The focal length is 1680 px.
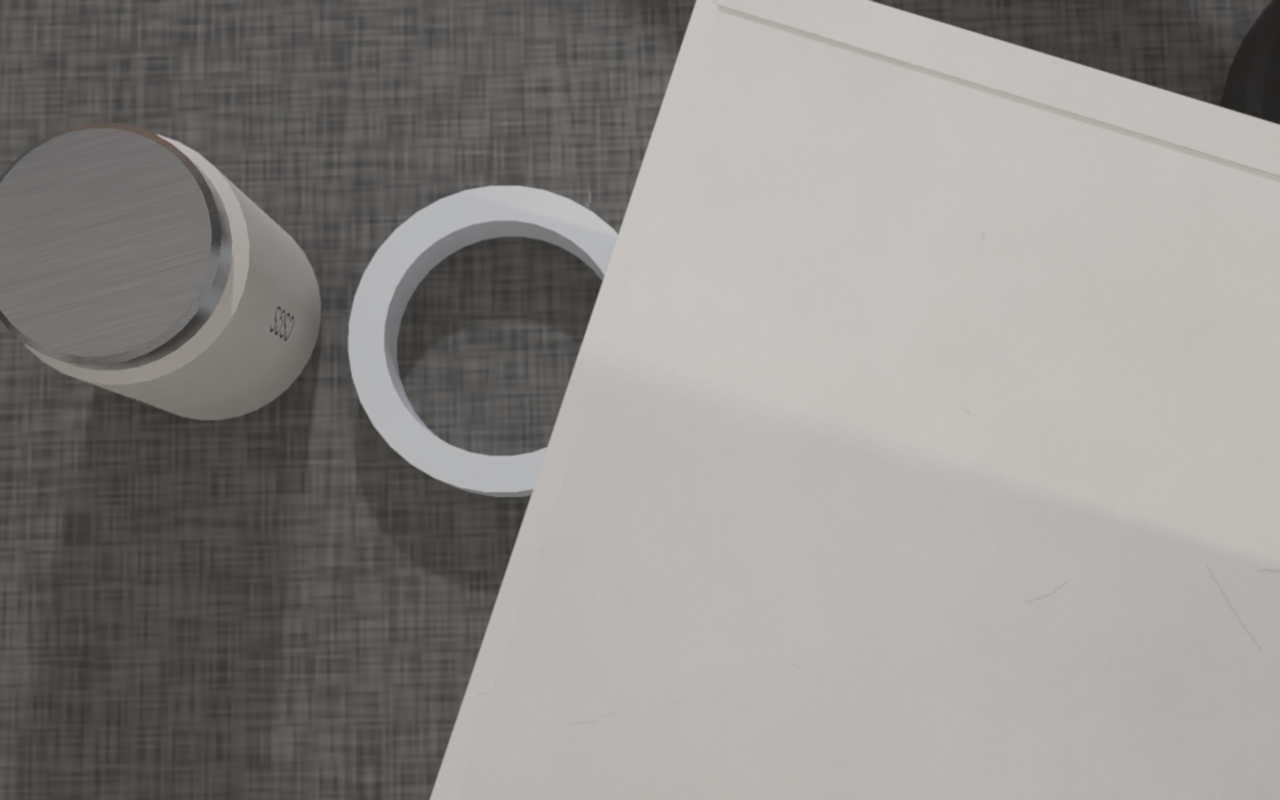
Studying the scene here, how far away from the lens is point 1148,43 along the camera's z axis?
0.56m

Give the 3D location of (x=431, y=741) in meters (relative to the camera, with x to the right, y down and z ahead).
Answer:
(-0.067, 0.110, 0.544)

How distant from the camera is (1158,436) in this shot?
0.886 ft

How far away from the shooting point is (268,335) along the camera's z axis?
0.50 meters

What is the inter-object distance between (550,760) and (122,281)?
233 millimetres

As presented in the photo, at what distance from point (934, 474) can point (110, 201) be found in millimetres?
266

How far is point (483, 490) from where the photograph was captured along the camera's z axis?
52.9 centimetres

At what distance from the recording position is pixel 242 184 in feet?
1.86

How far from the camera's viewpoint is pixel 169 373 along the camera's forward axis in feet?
1.51

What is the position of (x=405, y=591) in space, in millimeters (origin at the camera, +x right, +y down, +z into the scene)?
(-77, 63, 550)

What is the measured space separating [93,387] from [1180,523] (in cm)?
39.8

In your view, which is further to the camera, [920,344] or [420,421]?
[420,421]

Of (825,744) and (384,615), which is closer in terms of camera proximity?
(825,744)

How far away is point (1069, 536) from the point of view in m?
0.27

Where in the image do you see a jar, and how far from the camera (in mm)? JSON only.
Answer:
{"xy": [152, 274], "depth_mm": 445}

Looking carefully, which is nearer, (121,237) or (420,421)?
(121,237)

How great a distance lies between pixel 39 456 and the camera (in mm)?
559

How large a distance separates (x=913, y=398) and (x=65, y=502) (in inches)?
14.57
